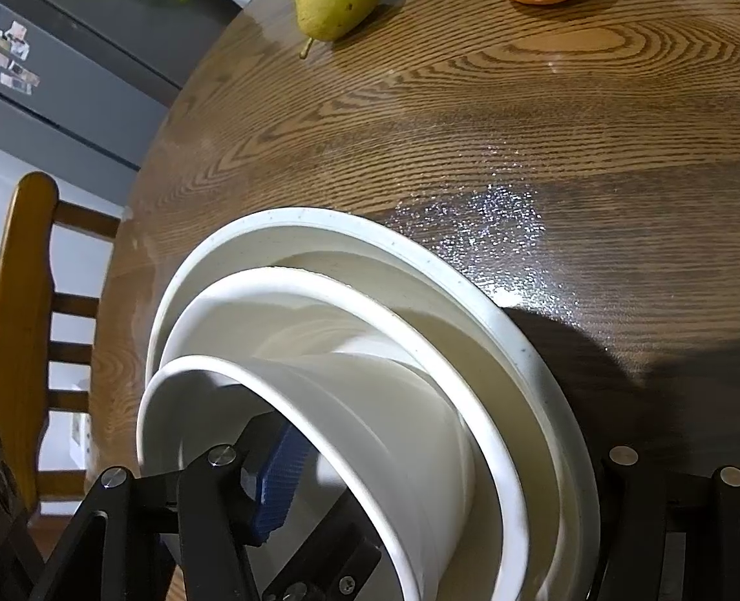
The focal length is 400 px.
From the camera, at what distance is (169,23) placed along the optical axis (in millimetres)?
795

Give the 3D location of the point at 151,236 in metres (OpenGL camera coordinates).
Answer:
(-0.188, 0.051, -0.300)

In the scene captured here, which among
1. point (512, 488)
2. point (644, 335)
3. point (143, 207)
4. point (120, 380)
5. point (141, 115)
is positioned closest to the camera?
point (512, 488)

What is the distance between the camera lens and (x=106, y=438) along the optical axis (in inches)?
11.58

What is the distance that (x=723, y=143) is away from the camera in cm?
9.1

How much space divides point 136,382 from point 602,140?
329 mm

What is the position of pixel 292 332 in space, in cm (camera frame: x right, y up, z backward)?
(-2.2, -0.9, -11.1)

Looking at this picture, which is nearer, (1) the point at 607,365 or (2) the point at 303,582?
(2) the point at 303,582

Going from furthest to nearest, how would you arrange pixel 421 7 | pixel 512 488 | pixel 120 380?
pixel 120 380 → pixel 421 7 → pixel 512 488

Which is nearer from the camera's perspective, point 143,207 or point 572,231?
point 572,231

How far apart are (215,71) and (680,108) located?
0.38 m

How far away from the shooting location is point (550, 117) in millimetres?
132

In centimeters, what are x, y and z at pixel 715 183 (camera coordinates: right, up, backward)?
(11.5, 3.8, -9.3)

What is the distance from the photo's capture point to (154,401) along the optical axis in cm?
9.6

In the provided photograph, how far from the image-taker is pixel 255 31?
0.30m

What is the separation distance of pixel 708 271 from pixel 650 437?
5.6cm

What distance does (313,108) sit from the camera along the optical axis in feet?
0.70

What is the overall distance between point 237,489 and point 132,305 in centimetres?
28.3

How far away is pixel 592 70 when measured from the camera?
12.5cm

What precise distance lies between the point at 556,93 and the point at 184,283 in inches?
5.99

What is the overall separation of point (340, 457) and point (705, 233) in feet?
0.41

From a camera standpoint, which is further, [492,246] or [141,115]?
[141,115]

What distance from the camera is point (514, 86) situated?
0.471ft
